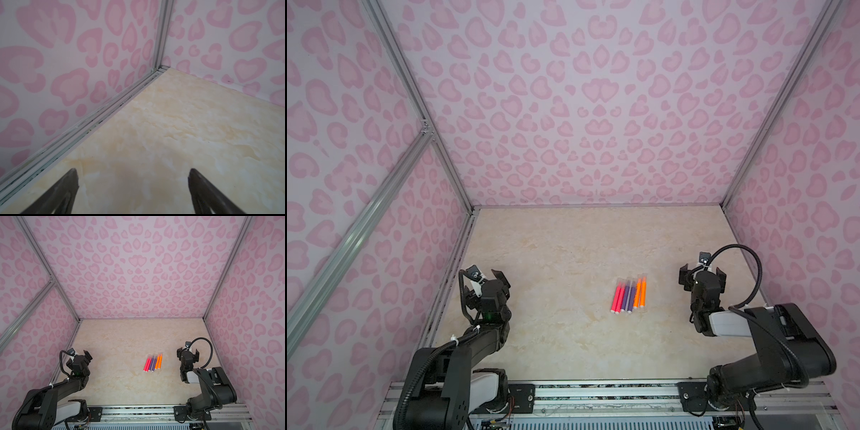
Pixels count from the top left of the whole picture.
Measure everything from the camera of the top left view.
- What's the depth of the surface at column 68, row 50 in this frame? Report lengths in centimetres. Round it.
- around 22 centimetres
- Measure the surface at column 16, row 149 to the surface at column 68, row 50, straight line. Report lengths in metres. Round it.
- around 0.21 metres
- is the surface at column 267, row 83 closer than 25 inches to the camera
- yes
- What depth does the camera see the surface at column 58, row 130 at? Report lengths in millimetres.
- around 273 millimetres
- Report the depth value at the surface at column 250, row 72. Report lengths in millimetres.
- around 406 millimetres
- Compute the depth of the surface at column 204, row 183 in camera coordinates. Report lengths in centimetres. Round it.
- around 8 centimetres
